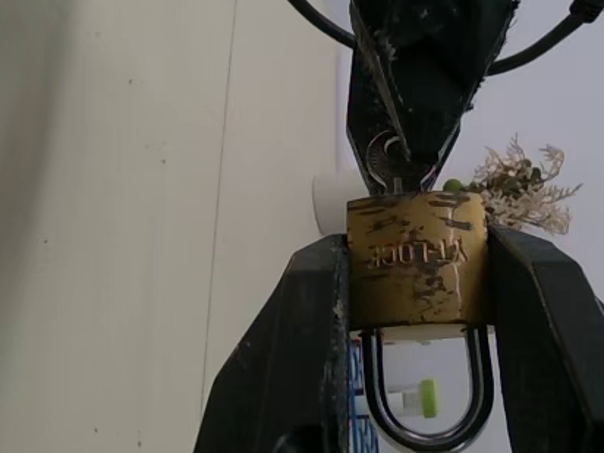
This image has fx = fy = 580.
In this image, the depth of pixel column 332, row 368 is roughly 6.8 cm.
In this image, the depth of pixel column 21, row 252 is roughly 21.4 cm.
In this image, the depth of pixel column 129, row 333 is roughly 27.3 cm.
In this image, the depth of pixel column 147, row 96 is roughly 30.7 cm.
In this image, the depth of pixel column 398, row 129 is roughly 9.6 cm.
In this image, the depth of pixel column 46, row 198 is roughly 22.8 cm.
